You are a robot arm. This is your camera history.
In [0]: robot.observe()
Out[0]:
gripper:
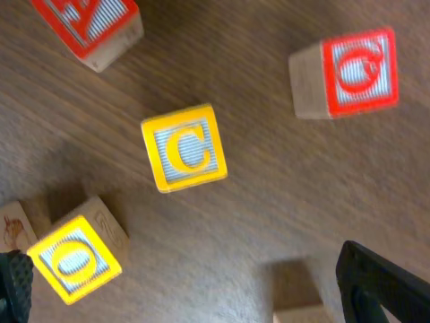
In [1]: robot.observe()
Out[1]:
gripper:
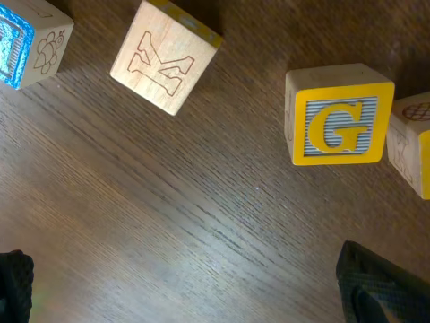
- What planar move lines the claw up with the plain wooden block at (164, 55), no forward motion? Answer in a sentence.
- In the wrist camera view, aligning the jaws with the plain wooden block at (164, 55) takes a move of 0.003 m left and 0.061 m up.
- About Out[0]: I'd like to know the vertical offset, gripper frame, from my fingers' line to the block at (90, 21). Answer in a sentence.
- In the wrist camera image, the vertical offset of the block at (90, 21) from the gripper's pointing line is 0.072 m up.
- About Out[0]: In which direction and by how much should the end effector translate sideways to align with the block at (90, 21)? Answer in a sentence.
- Measured left/right from the fingertips, the block at (90, 21) sits 0.031 m left.
